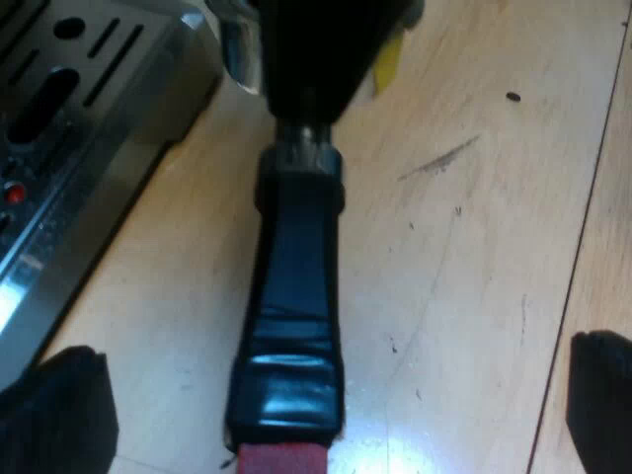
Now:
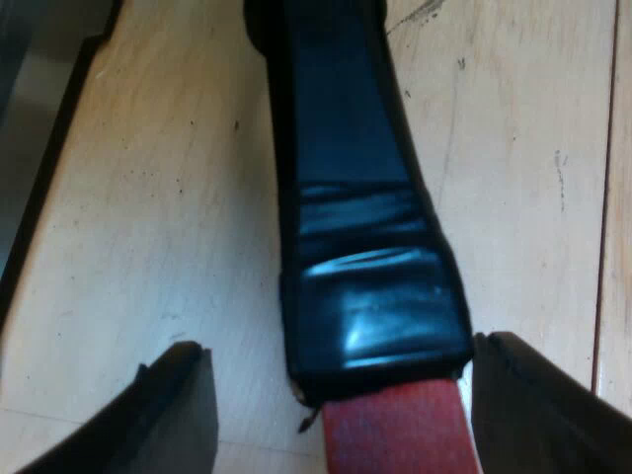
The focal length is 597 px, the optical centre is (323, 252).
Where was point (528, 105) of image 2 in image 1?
[507, 253]
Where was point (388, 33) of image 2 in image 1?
[404, 176]
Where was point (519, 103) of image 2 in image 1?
[500, 250]
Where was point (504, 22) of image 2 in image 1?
[497, 185]
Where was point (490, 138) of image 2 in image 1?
[471, 274]
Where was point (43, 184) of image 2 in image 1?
[107, 244]
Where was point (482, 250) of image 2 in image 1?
[450, 363]
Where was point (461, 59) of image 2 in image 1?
[459, 208]
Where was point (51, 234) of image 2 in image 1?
[103, 285]
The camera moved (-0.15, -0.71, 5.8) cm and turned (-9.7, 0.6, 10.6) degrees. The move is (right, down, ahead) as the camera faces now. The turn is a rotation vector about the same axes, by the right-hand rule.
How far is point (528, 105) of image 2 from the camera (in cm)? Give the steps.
In image 1: (507, 253)
Lens distortion: small
Corrected for the turn = (507, 253) rotated by (9.7, -0.6, -10.6) degrees = (491, 118)
Parallax in x = 491 − 528 = -37 px
Pixels from centre = 491 − 323 = 168 px
Depth = (focal length × move right − pixels from centre × move ahead) / parallax = (597 × (-0.15) − 168 × 5.8) / (-37) = (-89.55 − 974.4) / (-37) = -1063.95 / (-37) = 28.8 cm
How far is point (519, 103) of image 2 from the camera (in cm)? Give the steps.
In image 1: (500, 250)
Lens distortion: small
Corrected for the turn = (500, 250) rotated by (9.7, -0.6, -10.6) degrees = (484, 116)
Parallax in x = 484 − 519 = -35 px
Pixels from centre = 484 − 323 = 161 px
Depth = (focal length × move right − pixels from centre × move ahead) / parallax = (597 × (-0.15) − 161 × 5.8) / (-35) = (-89.55 − 933.8) / (-35) = -1023.35 / (-35) = 29.2 cm
